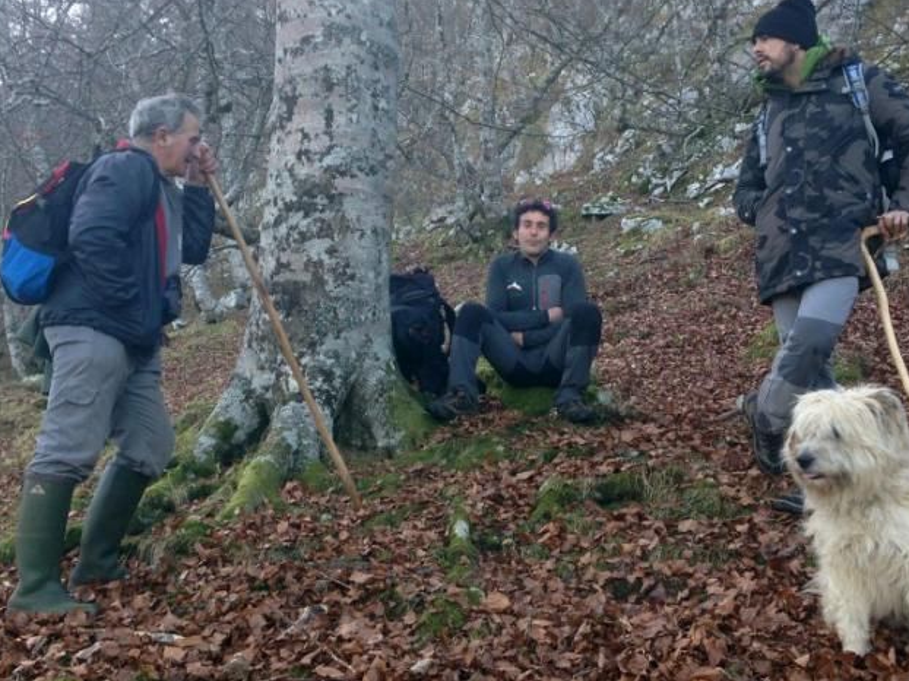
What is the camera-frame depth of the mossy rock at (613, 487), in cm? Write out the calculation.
Edge pixels: (588, 493), (644, 483)
Physical span across the line of sight ≈ 34.2 cm
Span in the image = √((644 − 588)² + (493 − 483)²) = 57 px
Focal length ≈ 930 px
Distance from the camera = focal length × physical span ÷ span in the image = 930 × 34.2 ÷ 57 = 558.0 cm
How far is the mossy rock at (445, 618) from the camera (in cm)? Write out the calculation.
Edge pixels: (420, 619), (467, 619)
Physical span across the line of sight ≈ 21.1 cm
Span in the image = 467 − 420 = 47 px
Distance from the camera = focal length × physical span ÷ span in the image = 930 × 21.1 ÷ 47 = 417.5 cm
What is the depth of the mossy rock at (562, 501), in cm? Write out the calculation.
Edge pixels: (532, 513), (584, 489)
Physical span across the line of sight ≈ 33.6 cm
Span in the image = √((584 − 532)² + (513 − 489)²) = 57 px
Distance from the camera = focal length × physical span ÷ span in the image = 930 × 33.6 ÷ 57 = 548.2 cm
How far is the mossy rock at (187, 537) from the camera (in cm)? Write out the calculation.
Edge pixels: (205, 519), (170, 554)
Physical span across the line of sight ≈ 26.4 cm
Span in the image = √((205 − 170)² + (554 − 519)²) = 49 px
Distance from the camera = focal length × physical span ÷ span in the image = 930 × 26.4 ÷ 49 = 501.1 cm
